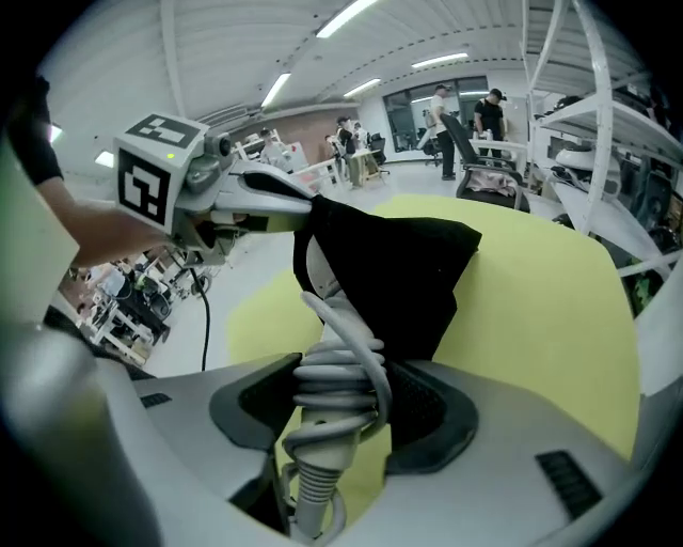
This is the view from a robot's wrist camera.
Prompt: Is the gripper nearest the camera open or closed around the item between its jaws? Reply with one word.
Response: Closed

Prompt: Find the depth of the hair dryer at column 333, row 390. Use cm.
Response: 7 cm

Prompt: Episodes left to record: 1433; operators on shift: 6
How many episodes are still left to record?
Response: There are 1433 episodes left to record.

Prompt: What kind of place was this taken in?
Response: It was taken in a large indoor workspace with white walls and ceiling lights.

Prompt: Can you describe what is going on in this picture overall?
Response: A gripper in the foreground holds a pale grey handle with a cord coiled around it, and its upper part is covered by black fabric. A second gripper with square black-and-white markers pinches the fabric from the left. Behind them is a large bright room with several people, shelves and an office chair.

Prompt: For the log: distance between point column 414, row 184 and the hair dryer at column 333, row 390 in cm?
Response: 340 cm

